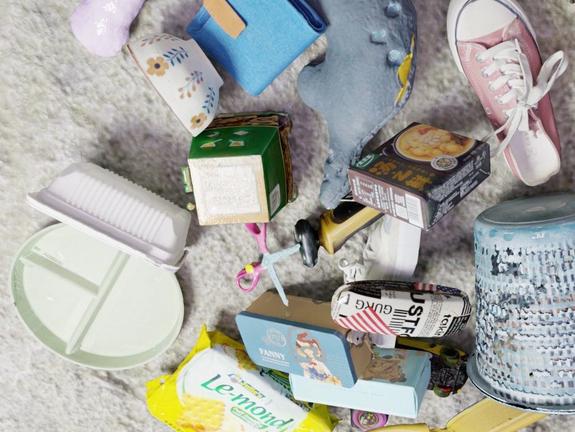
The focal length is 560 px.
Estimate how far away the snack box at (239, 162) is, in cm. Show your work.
Endpoints: (182, 169), (291, 169)
Real size ≈ 12.4 cm
Size in the image = 291 − 182 = 109 px
Depth = focal length × real size ÷ size in the image = 560 × 12.4 ÷ 109 = 63.7 cm
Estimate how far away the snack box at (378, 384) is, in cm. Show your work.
Endpoints: (290, 373), (424, 394)
Real size ≈ 17.9 cm
Size in the image = √((424 − 290)² + (394 − 373)²) = 136 px
Depth = focal length × real size ÷ size in the image = 560 × 17.9 ÷ 136 = 73.7 cm
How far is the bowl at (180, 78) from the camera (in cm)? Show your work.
Endpoints: (143, 36), (210, 123)
Real size ≈ 11.7 cm
Size in the image = √((210 − 143)² + (123 − 36)²) = 110 px
Depth = focal length × real size ÷ size in the image = 560 × 11.7 ÷ 110 = 59.6 cm
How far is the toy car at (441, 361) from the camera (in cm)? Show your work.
Endpoints: (394, 346), (466, 361)
Real size ≈ 10.2 cm
Size in the image = √((466 − 394)² + (361 − 346)²) = 74 px
Depth = focal length × real size ÷ size in the image = 560 × 10.2 ÷ 74 = 77.2 cm
